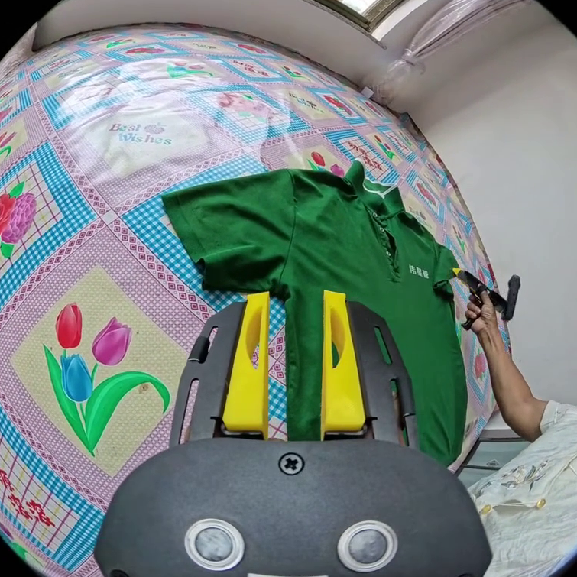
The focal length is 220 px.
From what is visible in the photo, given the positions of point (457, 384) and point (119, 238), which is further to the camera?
point (457, 384)

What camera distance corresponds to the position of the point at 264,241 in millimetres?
301

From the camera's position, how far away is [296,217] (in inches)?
13.38

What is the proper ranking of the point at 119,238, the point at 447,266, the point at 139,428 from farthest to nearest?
1. the point at 447,266
2. the point at 119,238
3. the point at 139,428

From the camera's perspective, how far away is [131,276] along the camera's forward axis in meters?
0.21

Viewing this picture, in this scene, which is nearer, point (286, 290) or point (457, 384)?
point (286, 290)

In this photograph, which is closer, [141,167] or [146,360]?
[146,360]

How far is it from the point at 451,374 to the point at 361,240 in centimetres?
42.8

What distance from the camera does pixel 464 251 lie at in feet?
2.66

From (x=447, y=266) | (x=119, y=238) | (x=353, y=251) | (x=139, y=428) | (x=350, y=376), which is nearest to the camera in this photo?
(x=350, y=376)

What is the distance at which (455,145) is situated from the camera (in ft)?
3.42

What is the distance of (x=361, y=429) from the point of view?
0.196 ft

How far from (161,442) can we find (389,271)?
0.47 m

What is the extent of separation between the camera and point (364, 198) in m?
0.46

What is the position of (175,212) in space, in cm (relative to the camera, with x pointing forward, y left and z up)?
(25.6, 15.1, 10.3)

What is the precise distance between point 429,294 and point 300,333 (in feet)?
1.37

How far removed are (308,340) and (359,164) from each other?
42.0cm

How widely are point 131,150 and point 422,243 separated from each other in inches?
28.50

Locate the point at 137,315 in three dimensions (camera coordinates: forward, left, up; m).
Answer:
(0.200, 0.165, -0.027)

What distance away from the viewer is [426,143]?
4.061 ft

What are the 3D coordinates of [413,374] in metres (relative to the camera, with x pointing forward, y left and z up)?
(0.361, -0.247, -0.170)

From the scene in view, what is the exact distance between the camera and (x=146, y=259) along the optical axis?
223mm

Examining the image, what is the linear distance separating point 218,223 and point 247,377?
0.823 feet
